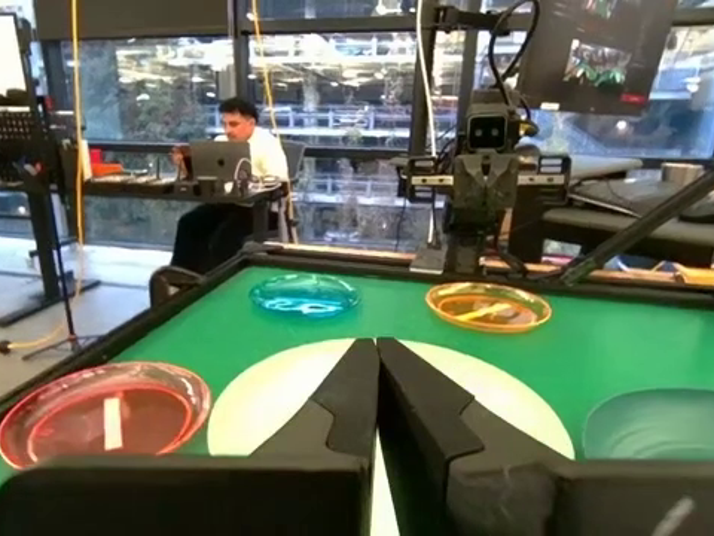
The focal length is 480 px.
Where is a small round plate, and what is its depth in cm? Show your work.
Position in the image: (490, 307)
Endpoints: (427, 301), (551, 314)
Span in the image = √((551 − 427)² + (314 − 301)²) = 125 px
Physical span ≈ 16.1 cm
Depth = focal length × physical span ÷ span in the image = 480 × 16.1 ÷ 125 = 61.8 cm
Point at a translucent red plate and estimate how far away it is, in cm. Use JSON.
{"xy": [130, 408], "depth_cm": 42.2}
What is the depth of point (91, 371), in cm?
45.7
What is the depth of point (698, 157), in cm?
293.8
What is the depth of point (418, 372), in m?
0.085
